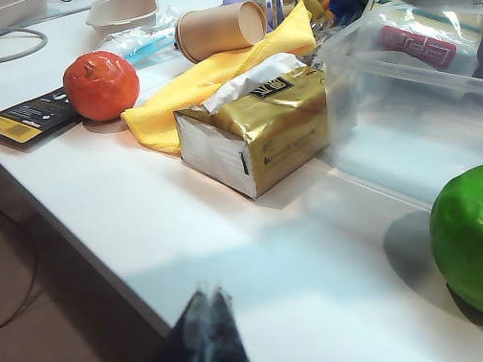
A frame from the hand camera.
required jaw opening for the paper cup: 5.5 centimeters
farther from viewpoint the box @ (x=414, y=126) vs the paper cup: the paper cup
